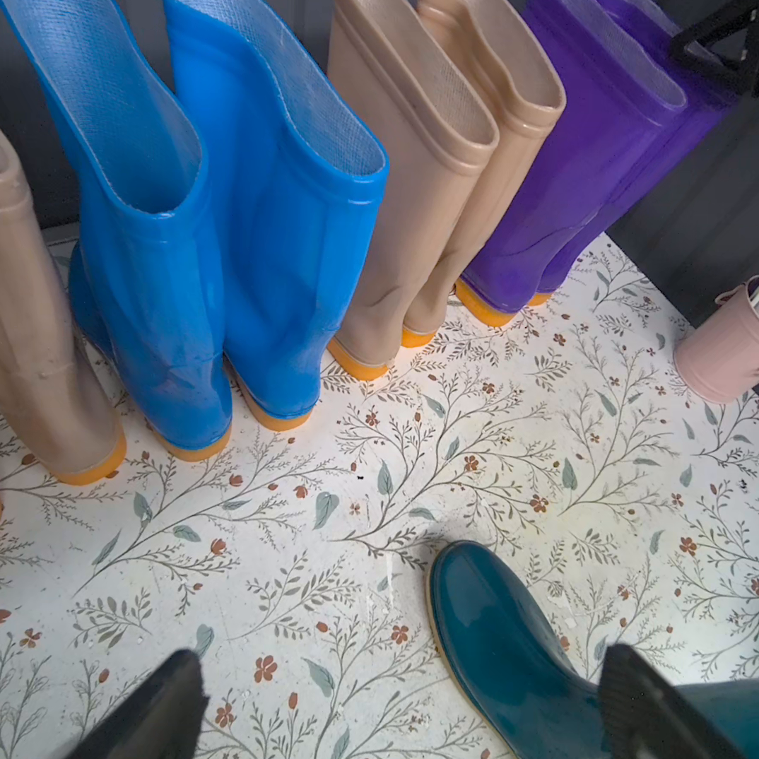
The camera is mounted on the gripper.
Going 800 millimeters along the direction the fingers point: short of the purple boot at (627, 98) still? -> No.
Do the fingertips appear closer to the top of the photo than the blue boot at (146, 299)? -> No.
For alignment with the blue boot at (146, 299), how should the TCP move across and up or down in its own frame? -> 121 millimeters left and 25 millimeters up.
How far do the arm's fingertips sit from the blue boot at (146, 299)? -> 203 millimeters.
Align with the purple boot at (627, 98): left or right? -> Right.
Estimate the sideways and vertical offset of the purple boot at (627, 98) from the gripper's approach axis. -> 165 millimeters right and 115 millimeters up.
